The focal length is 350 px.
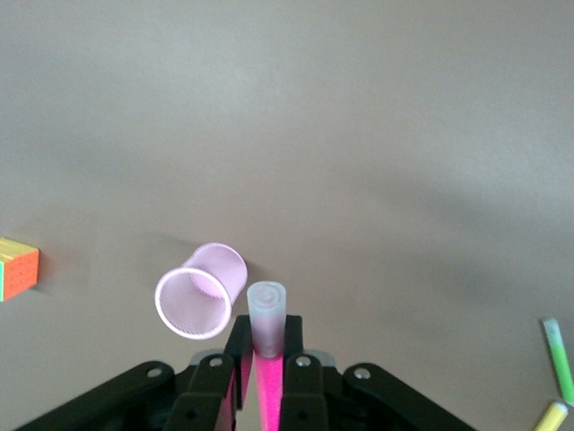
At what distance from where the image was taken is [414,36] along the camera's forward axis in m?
0.392

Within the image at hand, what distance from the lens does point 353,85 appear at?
1.354 feet

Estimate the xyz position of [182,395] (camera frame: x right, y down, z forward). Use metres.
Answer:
(-0.029, 0.048, 0.094)

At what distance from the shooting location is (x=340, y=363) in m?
0.510

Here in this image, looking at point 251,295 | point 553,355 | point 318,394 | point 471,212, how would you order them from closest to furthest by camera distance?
point 318,394 → point 251,295 → point 471,212 → point 553,355

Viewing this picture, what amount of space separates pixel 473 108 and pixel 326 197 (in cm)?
20.2

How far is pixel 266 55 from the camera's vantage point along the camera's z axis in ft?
1.362

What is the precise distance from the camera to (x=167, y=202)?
0.478 m

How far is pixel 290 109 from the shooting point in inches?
16.86

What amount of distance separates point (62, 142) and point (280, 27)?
0.331 m

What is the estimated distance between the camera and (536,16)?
0.374m

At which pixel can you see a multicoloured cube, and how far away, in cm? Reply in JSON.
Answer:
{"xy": [17, 268], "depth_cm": 48.7}

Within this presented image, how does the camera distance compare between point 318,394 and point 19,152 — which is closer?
point 318,394

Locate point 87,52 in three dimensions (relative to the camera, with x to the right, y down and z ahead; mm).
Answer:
(-258, -212, 439)

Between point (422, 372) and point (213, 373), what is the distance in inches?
18.72

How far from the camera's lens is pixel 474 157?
16.43 inches

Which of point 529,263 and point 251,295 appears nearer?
point 251,295

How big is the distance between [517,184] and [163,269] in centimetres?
48.3

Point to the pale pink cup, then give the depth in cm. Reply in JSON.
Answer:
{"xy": [200, 290], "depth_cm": 49.8}
